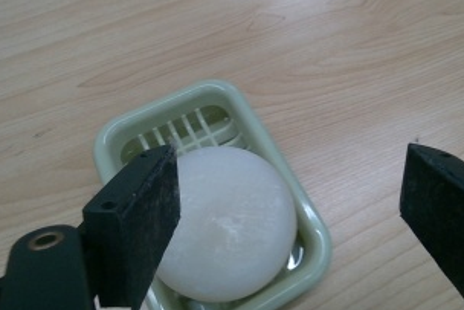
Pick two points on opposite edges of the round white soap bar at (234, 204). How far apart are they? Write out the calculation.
Real size ≈ 6.2 cm
Opposite edges: (218, 301), (244, 151)
Size in pixels = √((244 - 218)² + (301 - 151)²) = 152 px
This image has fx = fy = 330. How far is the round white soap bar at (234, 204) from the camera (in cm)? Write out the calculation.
Depth = focal length × real size / size in pixels = 330 × 6.2 / 152 = 13.5 cm
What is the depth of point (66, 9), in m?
0.253
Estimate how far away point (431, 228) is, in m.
0.086
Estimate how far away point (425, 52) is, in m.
0.242
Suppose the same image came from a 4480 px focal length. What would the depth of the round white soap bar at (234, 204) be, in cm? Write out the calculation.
Depth = focal length × real size / size in pixels = 4480 × 6.2 / 152 = 182.7 cm
